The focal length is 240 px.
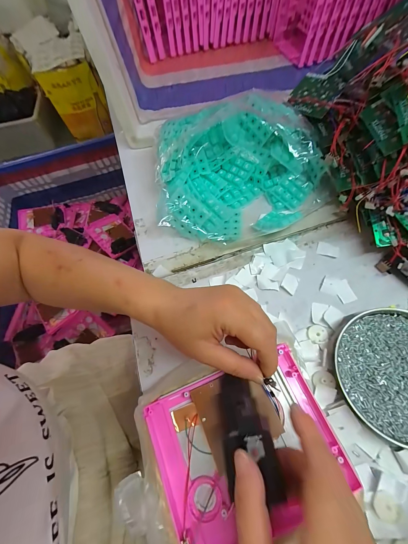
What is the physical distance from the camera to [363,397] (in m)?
0.25

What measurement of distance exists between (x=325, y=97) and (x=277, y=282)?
283 millimetres

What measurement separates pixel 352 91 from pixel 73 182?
3.407 ft

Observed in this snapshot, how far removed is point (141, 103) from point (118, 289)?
45.5cm

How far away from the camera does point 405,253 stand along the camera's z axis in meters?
0.29

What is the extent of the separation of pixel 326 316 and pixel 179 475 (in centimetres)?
24.0

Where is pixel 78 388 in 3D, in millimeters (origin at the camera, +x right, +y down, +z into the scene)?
(-184, 171, 348)

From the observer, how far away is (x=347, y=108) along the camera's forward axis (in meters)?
0.32

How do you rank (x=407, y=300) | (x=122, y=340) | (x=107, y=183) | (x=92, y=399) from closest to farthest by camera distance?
(x=407, y=300)
(x=92, y=399)
(x=122, y=340)
(x=107, y=183)

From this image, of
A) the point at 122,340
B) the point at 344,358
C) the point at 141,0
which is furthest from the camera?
the point at 141,0

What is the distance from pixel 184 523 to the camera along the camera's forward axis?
8.28 inches

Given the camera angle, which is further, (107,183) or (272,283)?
(107,183)

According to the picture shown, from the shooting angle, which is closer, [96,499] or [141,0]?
[96,499]

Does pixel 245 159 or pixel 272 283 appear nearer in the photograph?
pixel 272 283

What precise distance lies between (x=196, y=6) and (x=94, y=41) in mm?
314

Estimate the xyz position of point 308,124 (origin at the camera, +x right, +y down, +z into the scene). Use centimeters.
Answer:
(15.2, -21.4, 34.4)

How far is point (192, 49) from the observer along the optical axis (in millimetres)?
564

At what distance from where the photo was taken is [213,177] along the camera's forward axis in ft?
1.23

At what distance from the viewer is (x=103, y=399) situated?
355mm

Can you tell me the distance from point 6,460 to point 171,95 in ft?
2.11

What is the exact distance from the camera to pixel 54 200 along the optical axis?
1.05 meters

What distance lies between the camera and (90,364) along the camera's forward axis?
38.3cm

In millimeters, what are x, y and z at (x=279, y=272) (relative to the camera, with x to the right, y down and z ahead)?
(105, 0, 331)
